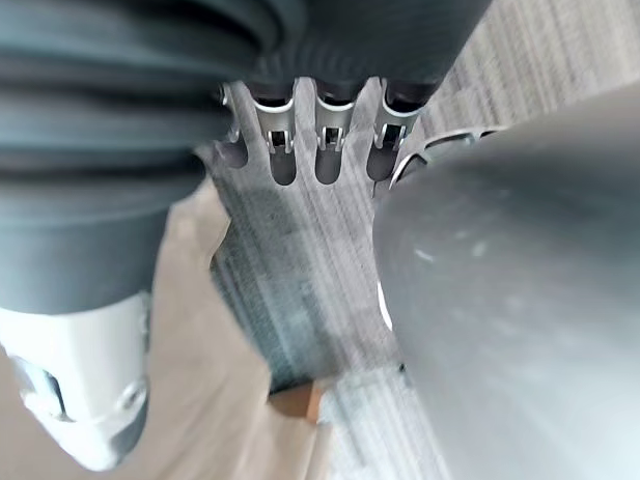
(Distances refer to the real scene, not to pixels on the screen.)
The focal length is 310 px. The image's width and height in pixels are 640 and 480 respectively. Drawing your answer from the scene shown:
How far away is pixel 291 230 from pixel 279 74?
1.945ft

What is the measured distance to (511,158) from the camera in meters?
0.104

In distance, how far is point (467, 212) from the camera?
103 millimetres

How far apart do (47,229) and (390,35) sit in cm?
7.3

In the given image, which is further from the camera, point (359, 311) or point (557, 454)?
point (359, 311)

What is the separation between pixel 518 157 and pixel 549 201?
2.6cm

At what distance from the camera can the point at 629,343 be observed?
0.052 m

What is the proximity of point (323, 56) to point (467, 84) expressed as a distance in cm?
64.1

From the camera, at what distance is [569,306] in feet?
0.227

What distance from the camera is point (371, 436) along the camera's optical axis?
76.8cm

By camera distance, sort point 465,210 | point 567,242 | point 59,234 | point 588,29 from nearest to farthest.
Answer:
point 59,234, point 567,242, point 465,210, point 588,29

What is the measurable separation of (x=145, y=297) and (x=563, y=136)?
0.124 m

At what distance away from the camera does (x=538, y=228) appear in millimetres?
81

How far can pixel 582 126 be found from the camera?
9.6 cm

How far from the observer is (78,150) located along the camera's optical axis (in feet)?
0.153

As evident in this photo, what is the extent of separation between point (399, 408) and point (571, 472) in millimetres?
793

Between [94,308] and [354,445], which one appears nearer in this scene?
[94,308]

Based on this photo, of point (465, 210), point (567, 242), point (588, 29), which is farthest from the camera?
point (588, 29)

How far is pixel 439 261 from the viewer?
105 mm

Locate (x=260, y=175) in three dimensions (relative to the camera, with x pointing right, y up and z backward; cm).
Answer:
(-12.1, 13.1, -64.1)

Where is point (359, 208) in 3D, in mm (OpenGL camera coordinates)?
(82, 64, -658)

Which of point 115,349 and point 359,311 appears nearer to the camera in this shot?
point 115,349

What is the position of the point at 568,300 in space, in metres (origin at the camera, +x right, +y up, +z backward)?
(0.054, -0.013, -0.070)
